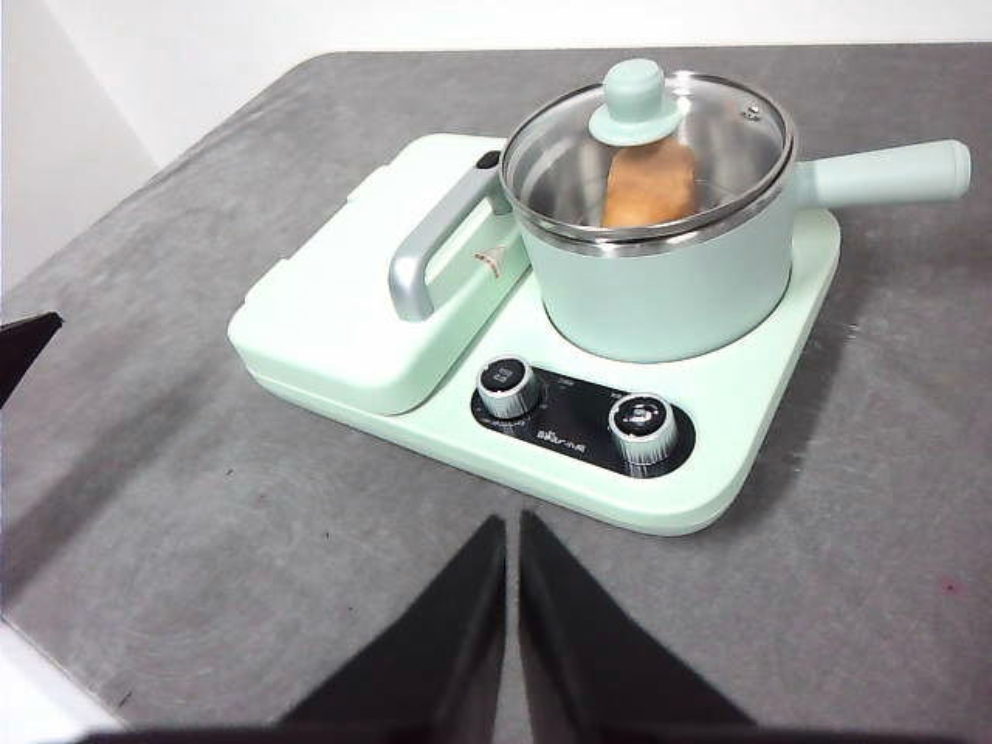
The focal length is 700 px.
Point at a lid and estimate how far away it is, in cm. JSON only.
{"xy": [651, 148], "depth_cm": 37.2}
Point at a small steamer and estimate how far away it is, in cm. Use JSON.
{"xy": [668, 262], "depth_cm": 34.8}
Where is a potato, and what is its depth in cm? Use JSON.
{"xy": [648, 186], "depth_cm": 38.2}
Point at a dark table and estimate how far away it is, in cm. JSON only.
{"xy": [186, 527], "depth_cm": 48.7}
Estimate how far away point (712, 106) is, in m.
0.41
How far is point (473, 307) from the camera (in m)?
0.45
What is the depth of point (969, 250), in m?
0.47
